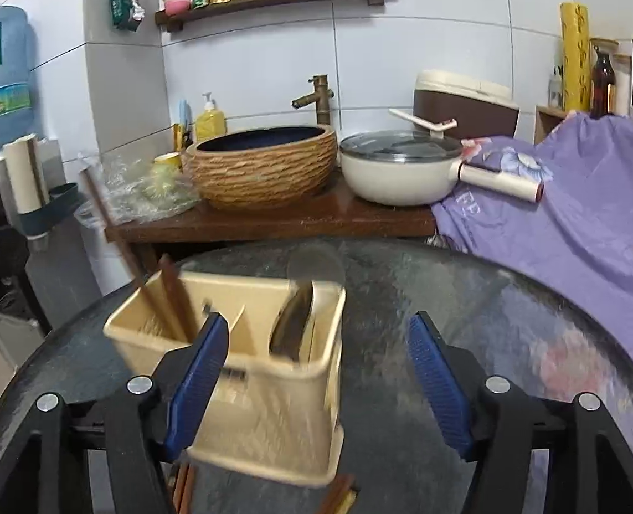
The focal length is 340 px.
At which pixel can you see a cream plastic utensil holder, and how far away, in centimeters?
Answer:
(261, 402), 17.5 cm
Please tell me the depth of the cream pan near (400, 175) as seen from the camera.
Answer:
63.7 cm
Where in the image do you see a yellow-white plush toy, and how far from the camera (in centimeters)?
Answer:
Not found
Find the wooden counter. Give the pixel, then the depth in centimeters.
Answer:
(272, 217), 71.8 cm
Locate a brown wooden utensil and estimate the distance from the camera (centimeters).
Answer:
(175, 297), 23.0 cm
